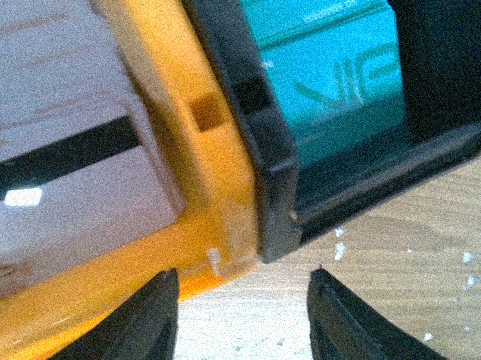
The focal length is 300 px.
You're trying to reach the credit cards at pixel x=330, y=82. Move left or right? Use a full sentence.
The side of the gripper that the credit cards at pixel x=330, y=82 is on is the right.
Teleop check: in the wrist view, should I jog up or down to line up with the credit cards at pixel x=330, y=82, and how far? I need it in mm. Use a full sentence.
The up/down move of the end effector in its own frame that lines it up with the credit cards at pixel x=330, y=82 is 56 mm up.
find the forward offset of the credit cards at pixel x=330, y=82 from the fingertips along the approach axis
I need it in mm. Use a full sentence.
Along the gripper's pointing direction, the credit cards at pixel x=330, y=82 lie ahead of the fingertips by 64 mm.
